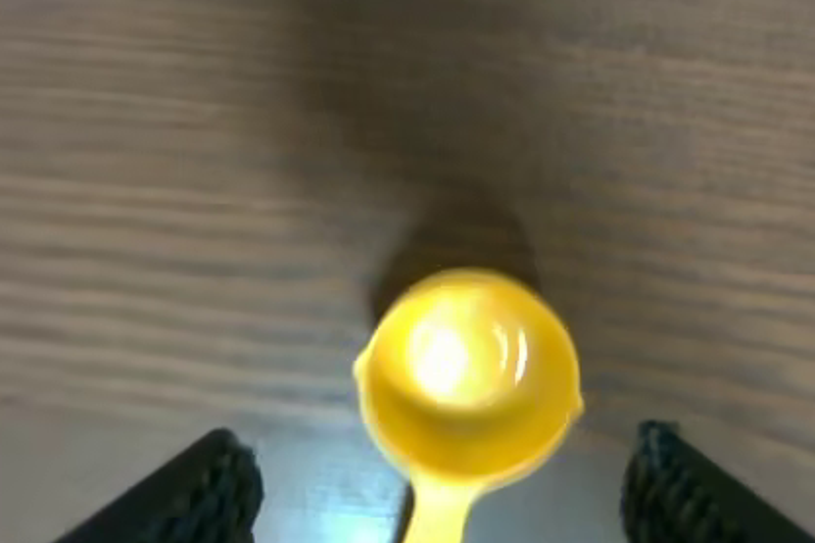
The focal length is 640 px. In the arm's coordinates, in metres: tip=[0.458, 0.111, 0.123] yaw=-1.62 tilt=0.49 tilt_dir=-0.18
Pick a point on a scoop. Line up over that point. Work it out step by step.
Scoop: pixel (467, 377)
Where the gripper would land: (418, 362)
Gap right in the image ≈ 0.015 m
Gap up in the image ≈ -0.006 m
Image right, in the arm's axes = (cos(yaw), sin(yaw)) = (cos(-1.62), sin(-1.62)) = (-0.049, -0.999)
Image up, in the arm's axes = (-sin(yaw), cos(yaw)) = (0.999, -0.049)
Move = gap right · image right + gap up · image up = 0.015 · (-0.049, -0.999) + (-0.006) · (0.999, -0.049) = (-0.007, -0.015) m
Goal = tip + move = (0.458, 0.111) + (-0.007, -0.015) = (0.451, 0.096) m
Length of the move = √((-0.007)² + (-0.015)²) = 0.017 m
Lined up before the move (within 0.02 m)? 0.017 < 0.02, so yes
